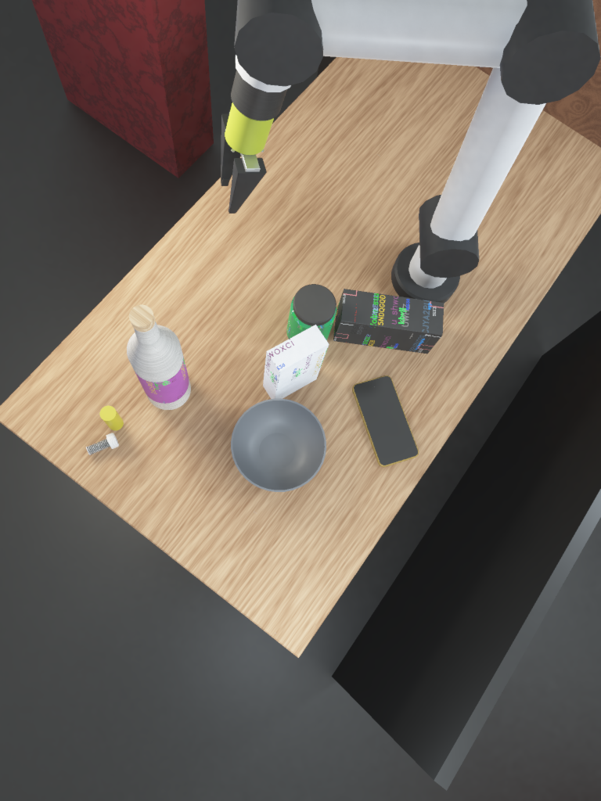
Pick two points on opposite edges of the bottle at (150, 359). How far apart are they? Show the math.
True size ≈ 7.3 cm
Opposite edges: (133, 368), (180, 345)
Apparent size = √((180 − 133)² + (368 − 345)²) = 52 px
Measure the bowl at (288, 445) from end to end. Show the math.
True size ≈ 15.4 cm
Opposite edges: (231, 445), (325, 445)
Apparent size = 325 − 231 = 94 px
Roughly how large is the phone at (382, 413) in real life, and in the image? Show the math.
True size ≈ 15.3 cm
Opposite edges: (370, 379), (400, 461)
Apparent size = √((400 − 370)² + (461 − 379)²) = 87 px
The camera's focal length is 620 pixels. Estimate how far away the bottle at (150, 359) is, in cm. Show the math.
Distance from the camera = focal length × true size ÷ apparent size = 620 × 7.3 ÷ 52 = 87.0 cm
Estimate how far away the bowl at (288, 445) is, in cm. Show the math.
Distance from the camera = focal length × true size ÷ apparent size = 620 × 15.4 ÷ 94 = 101.6 cm
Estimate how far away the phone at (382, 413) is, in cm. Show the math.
Distance from the camera = focal length × true size ÷ apparent size = 620 × 15.3 ÷ 87 = 109.0 cm
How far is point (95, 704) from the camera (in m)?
1.624
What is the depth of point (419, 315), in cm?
104.3
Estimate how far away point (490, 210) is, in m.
1.224
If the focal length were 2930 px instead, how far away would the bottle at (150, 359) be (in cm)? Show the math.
Distance from the camera = focal length × true size ÷ apparent size = 2930 × 7.3 ÷ 52 = 411.3 cm
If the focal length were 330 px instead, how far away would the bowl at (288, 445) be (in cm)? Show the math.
Distance from the camera = focal length × true size ÷ apparent size = 330 × 15.4 ÷ 94 = 54.1 cm
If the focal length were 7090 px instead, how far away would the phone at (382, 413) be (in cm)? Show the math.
Distance from the camera = focal length × true size ÷ apparent size = 7090 × 15.3 ÷ 87 = 1246.9 cm
